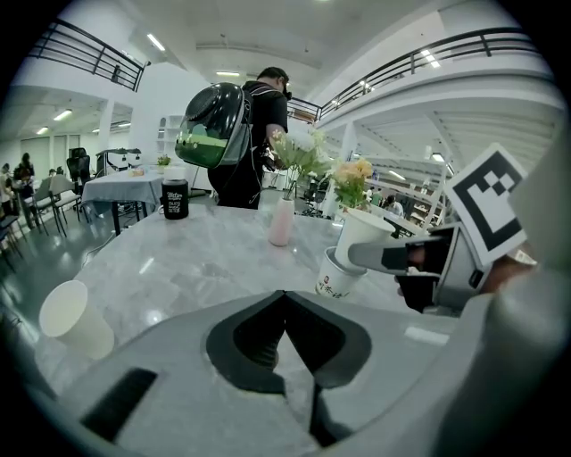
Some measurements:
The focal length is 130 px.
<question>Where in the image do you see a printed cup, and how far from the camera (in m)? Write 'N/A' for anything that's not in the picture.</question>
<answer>column 337, row 278, 0.183 m</answer>
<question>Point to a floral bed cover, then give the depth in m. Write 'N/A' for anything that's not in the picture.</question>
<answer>N/A</answer>
